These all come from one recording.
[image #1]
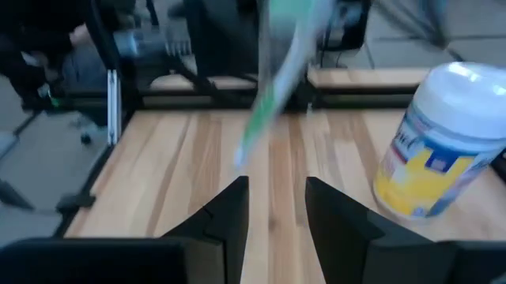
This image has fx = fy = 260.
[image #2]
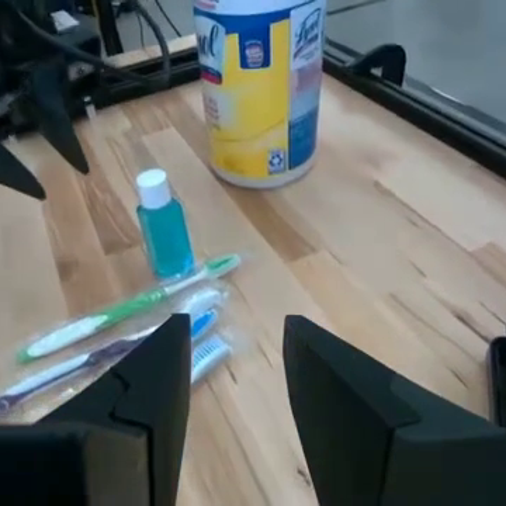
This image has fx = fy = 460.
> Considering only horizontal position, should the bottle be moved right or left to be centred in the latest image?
right
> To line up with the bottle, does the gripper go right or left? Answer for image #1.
right
